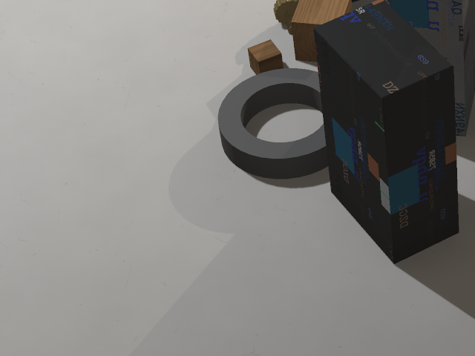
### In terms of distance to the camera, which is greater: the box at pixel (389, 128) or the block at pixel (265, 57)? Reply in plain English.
The block.

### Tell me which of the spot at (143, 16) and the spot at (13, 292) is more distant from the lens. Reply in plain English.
The spot at (143, 16) sits farther back.

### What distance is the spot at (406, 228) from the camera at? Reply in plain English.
It's about 1.27m away.

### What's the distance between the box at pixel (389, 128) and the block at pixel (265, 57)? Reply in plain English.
I'd say 0.29m.

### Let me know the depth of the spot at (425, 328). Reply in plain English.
I'd say 1.24m.

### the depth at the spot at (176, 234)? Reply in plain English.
It's about 1.35m away.

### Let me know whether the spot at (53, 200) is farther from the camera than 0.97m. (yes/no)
Yes.

